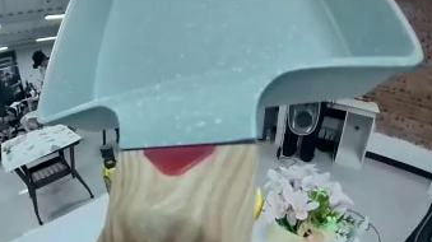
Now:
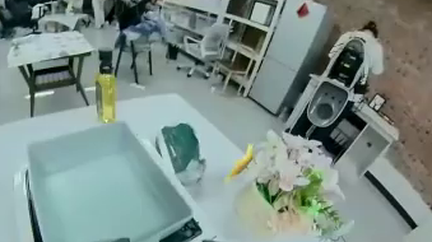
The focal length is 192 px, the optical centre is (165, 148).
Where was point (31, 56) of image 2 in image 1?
[24, 157]
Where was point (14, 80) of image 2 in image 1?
[8, 178]
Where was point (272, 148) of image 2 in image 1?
[276, 185]
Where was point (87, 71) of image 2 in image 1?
[80, 159]
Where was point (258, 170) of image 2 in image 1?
[273, 210]
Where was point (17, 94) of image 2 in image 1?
[13, 190]
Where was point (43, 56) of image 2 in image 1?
[36, 155]
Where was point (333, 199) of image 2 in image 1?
[343, 207]
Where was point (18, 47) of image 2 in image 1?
[10, 151]
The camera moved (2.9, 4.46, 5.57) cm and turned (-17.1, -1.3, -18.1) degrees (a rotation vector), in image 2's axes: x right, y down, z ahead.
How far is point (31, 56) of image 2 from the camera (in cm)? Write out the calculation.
Same point in image 1: (24, 157)
Lens distortion: too large to triangulate
Depth by eye ≈ 121.9 cm
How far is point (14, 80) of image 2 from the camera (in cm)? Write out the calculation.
Same point in image 1: (8, 178)
Lens distortion: too large to triangulate
Depth by eye ≈ 242.2 cm
